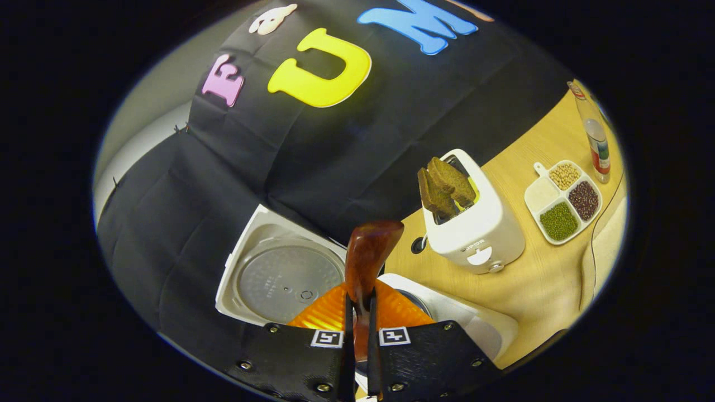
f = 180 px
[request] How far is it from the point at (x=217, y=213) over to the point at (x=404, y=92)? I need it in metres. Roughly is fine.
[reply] 0.90 m
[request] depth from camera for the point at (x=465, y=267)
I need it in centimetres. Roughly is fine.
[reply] 25 cm
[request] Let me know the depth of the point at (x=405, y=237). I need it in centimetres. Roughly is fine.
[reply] 58 cm
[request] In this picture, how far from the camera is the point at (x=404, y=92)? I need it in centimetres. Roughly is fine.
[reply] 42 cm
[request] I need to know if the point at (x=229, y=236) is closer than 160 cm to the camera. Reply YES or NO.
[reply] YES
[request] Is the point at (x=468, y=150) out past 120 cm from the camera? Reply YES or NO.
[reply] NO
